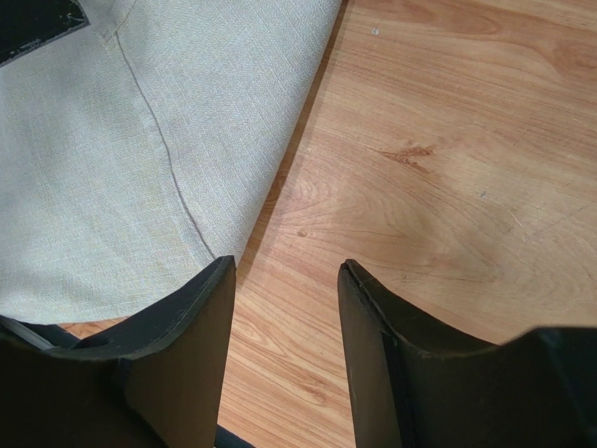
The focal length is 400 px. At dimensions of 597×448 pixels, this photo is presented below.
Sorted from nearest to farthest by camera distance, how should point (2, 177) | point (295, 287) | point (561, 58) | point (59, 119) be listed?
point (561, 58), point (295, 287), point (59, 119), point (2, 177)

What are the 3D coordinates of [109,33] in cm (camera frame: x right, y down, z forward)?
(-11.2, -11.3, 23.1)

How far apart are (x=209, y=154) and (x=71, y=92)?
10.6cm

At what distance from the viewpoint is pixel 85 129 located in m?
0.250

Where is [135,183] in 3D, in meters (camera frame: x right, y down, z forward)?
(-0.101, -0.025, 0.246)

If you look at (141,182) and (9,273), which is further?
(9,273)

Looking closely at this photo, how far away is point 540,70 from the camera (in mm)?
170

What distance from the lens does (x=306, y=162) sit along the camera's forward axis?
0.210 m

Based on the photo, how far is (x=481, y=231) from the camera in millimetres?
190

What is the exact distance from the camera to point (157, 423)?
6.5cm

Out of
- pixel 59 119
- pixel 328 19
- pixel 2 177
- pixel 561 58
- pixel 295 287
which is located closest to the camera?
pixel 561 58

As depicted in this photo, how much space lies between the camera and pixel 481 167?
0.605 ft

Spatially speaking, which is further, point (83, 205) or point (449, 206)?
point (83, 205)

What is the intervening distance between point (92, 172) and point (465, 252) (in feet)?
0.745

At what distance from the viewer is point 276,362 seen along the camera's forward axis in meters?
0.239

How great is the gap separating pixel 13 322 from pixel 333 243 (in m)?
0.283

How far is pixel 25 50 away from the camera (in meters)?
0.178

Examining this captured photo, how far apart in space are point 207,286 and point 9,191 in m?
0.254

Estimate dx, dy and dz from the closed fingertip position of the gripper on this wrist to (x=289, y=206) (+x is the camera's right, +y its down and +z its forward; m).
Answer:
(0.000, -0.026, 0.068)

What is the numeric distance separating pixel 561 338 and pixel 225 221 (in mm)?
207

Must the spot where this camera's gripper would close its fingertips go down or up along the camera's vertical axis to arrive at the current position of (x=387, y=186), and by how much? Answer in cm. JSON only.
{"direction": "up", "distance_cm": 3.5}

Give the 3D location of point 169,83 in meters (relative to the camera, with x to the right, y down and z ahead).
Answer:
(-0.074, -0.080, 0.226)

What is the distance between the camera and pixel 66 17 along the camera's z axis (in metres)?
0.186

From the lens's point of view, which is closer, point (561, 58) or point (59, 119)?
point (561, 58)

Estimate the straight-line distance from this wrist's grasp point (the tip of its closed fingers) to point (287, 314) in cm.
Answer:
8.8

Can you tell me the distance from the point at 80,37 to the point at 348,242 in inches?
7.99

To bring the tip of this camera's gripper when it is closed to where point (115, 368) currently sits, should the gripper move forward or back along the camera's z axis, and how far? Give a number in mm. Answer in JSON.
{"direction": "back", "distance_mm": 100}
